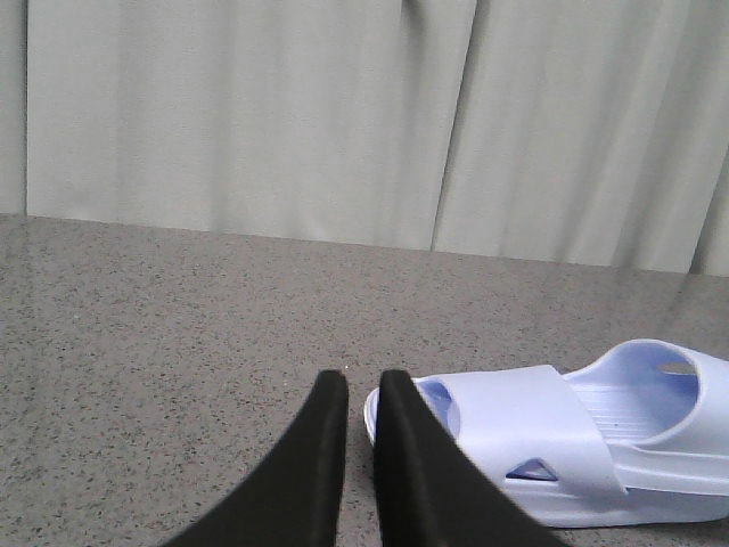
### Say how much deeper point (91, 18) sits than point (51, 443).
Approximately 8.1 in

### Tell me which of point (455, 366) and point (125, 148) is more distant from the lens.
Point (125, 148)

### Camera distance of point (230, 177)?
Approximately 23.7 in

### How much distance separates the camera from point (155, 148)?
Approximately 22.2 in

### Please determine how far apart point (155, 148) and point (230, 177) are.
Approximately 3.1 in

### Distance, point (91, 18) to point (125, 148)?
Approximately 4.6 in

